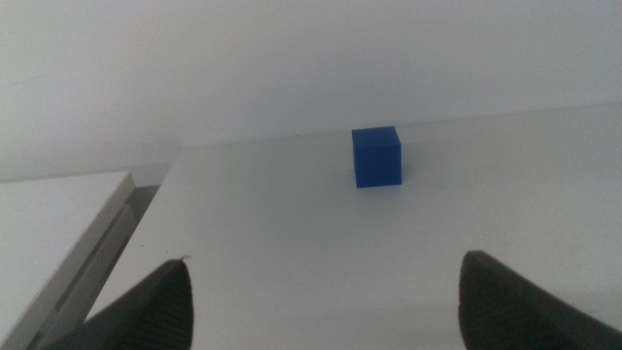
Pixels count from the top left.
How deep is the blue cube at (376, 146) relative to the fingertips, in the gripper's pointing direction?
Approximately 35.9 centimetres
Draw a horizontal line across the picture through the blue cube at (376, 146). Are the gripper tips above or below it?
Below
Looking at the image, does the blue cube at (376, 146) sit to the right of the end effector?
Yep
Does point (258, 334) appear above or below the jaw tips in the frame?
Below
